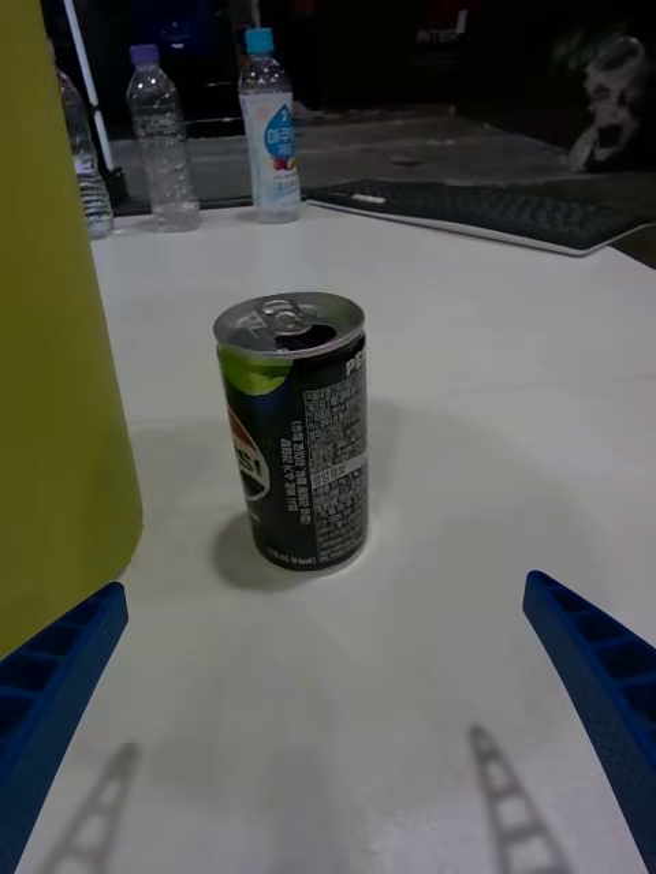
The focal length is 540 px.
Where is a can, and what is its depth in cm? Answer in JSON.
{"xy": [294, 437], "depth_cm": 18.4}
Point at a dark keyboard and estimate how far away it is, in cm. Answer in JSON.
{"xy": [479, 212], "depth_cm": 62.5}
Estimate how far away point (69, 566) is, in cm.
20.2
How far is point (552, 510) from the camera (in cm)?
24.9
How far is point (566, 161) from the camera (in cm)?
483.3
